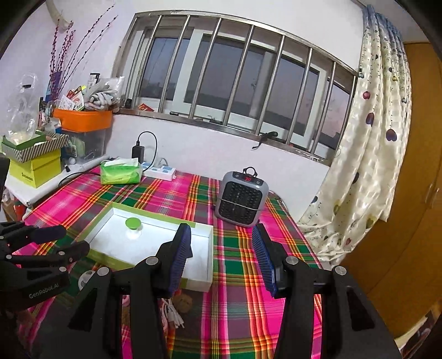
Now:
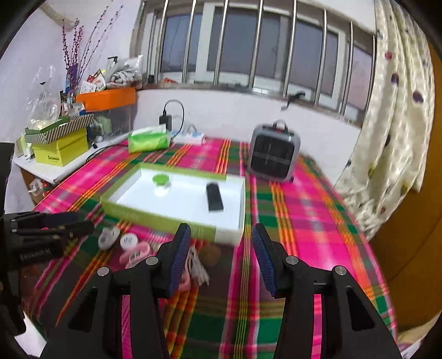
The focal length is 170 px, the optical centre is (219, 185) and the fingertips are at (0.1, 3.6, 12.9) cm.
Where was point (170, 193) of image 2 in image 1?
[141, 237]
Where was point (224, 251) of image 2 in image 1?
[195, 299]
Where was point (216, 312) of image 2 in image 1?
[192, 350]
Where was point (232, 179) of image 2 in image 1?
[200, 227]
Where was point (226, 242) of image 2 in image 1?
[196, 289]
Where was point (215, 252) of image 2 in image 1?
[187, 300]
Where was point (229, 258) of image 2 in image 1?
[199, 306]
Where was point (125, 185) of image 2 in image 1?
[98, 224]
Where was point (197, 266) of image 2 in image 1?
[172, 312]
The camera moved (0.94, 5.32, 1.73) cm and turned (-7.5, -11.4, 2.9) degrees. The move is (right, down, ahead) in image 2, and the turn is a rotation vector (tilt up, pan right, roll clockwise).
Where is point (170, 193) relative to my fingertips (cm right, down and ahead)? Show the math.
Match in image 1: (141, 237)
Lens distortion: too large to triangulate
Estimated depth ≈ 32.9 cm
Right of the camera ≈ -9.8 cm
Down from the camera ≈ 1.8 cm
Offset = (right, down, depth) - fingertips = (-9.8, 1.8, 32.9) - (0.1, 3.6, 12.9) = (-9.9, -1.8, 20.0) cm
Would closing now pinch that exact spot? no
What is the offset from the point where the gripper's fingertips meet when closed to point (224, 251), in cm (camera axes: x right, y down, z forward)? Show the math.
Match in image 1: (195, 299)
Lens distortion: too large to triangulate
Estimated depth ≈ 23.3 cm
Right of the camera ≈ 0.7 cm
Down from the camera ≈ 9.5 cm
Offset = (right, down, depth) - fingertips = (0.7, 9.5, 23.3) - (0.1, 3.6, 12.9) = (0.6, 5.9, 10.4) cm
Would closing now pinch that exact spot? no
